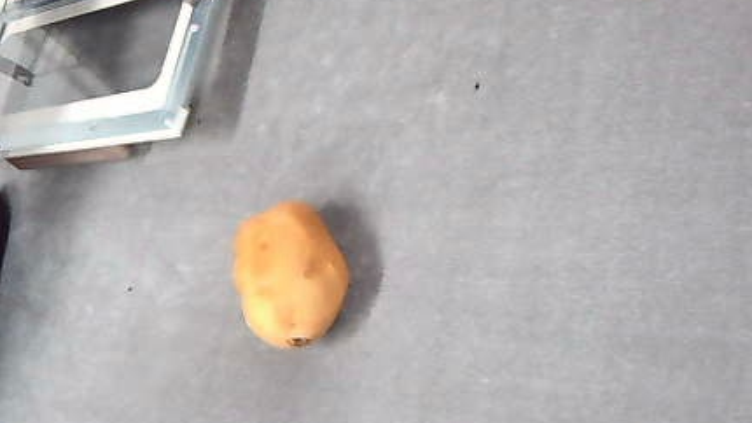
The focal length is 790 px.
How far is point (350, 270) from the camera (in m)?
0.478
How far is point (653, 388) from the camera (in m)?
0.365
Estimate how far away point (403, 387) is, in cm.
43.6
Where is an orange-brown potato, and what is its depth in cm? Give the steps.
Pixel: (291, 266)
Edges: (259, 213), (317, 336)
Span in pixels = sqrt((317 - 259)**2 + (336 - 213)**2) = 136 px
Actual span ~ 8.0 cm
Depth = focal length * actual span / span in pixels = 790 * 8.0 / 136 = 46.5 cm
